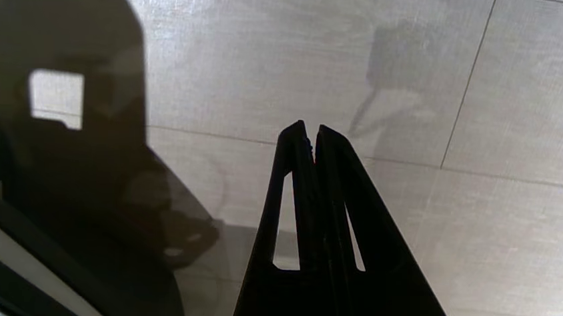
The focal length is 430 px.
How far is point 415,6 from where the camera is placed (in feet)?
1.358

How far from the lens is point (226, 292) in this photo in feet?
1.783

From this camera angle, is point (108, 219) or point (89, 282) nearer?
point (89, 282)

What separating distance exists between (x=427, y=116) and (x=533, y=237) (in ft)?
0.674

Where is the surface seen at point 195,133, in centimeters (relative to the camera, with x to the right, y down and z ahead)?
(-9.5, -2.7, 47.0)

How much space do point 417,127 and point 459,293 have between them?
9.09 inches

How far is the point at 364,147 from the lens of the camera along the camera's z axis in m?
0.472

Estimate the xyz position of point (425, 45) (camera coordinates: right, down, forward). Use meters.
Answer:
(0.144, -0.113, 0.428)

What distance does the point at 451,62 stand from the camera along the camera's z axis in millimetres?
434

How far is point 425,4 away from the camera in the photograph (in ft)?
1.356

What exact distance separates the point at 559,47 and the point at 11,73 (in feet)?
1.861

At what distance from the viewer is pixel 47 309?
293 millimetres

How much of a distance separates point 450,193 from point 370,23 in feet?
0.703

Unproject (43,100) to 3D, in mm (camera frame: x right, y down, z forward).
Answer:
(-258, -62, 461)

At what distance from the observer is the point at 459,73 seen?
1.438 feet

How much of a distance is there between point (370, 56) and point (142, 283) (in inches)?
13.49

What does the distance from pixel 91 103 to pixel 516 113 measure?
0.455m

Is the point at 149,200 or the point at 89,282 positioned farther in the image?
the point at 149,200

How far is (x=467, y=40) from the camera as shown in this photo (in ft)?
1.395

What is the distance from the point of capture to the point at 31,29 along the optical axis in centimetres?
43.3
